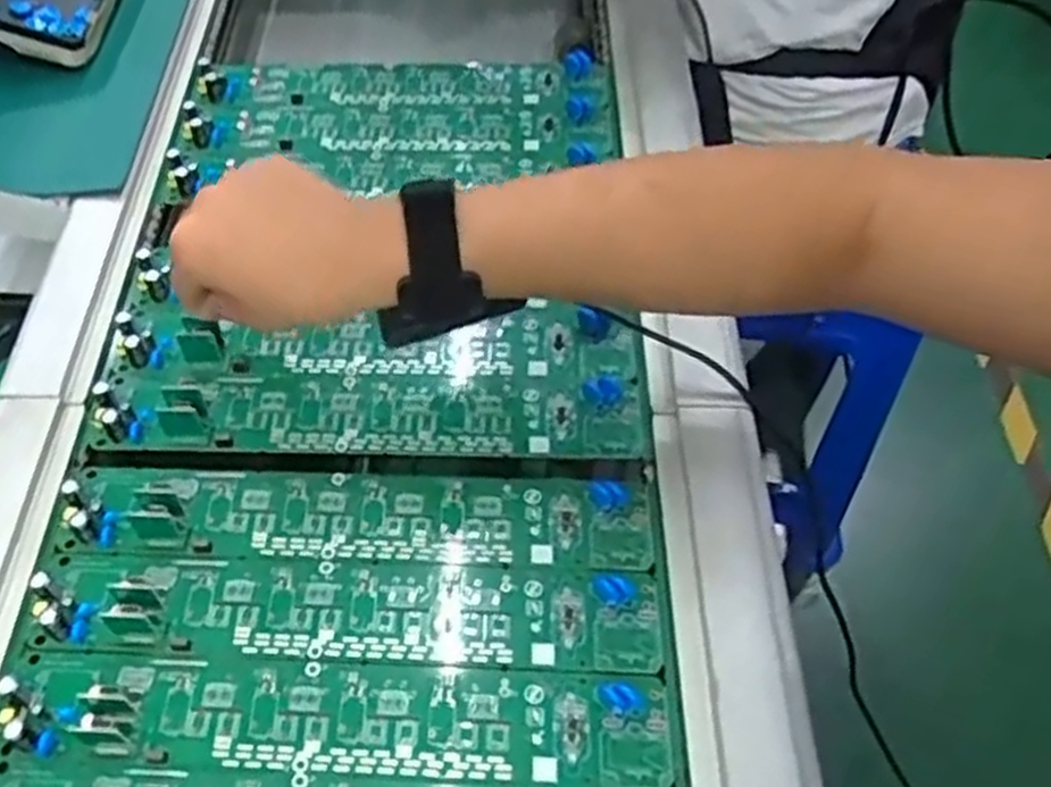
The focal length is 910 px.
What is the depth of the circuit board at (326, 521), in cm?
42.3
